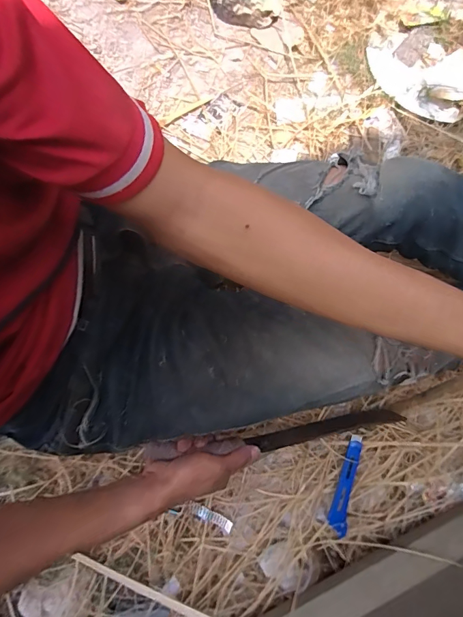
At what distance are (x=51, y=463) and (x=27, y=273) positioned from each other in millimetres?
518

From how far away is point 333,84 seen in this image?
833 millimetres

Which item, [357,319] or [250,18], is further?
[250,18]

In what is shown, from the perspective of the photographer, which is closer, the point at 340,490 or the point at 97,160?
the point at 97,160

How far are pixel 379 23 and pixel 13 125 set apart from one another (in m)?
0.961

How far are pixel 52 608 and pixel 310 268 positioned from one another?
74.5 centimetres

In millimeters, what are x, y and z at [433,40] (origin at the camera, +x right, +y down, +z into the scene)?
(467, -622, 774)

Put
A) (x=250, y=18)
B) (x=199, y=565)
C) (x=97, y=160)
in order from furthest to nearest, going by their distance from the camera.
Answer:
(x=250, y=18)
(x=199, y=565)
(x=97, y=160)

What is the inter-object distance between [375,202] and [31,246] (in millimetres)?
378

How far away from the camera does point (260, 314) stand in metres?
0.493

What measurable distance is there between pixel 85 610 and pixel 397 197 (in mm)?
788

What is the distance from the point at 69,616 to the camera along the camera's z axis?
732 mm

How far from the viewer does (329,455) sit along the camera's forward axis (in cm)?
68.6

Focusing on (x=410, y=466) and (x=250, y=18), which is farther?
(x=250, y=18)

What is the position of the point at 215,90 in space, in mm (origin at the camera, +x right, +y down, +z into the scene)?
(-35, -527, 885)

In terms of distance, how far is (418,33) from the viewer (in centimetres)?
78.5

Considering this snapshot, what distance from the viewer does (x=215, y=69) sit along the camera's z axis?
0.885 meters

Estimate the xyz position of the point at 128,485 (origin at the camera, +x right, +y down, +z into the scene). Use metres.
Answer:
(-0.112, 0.196, 0.504)

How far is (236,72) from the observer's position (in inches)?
34.63

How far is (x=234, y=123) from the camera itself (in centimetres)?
87.3

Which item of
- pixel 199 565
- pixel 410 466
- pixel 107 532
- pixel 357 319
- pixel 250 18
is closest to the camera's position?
pixel 357 319

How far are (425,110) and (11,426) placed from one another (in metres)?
0.910

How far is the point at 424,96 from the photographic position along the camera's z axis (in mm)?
768
